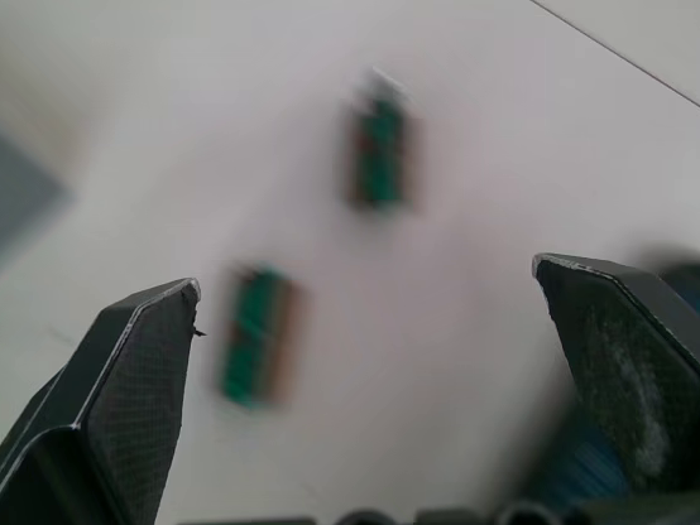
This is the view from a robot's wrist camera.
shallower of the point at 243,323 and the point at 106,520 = The point at 106,520
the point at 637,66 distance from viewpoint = 198 millimetres
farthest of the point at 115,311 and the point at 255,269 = The point at 255,269
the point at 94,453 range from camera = 59 millimetres
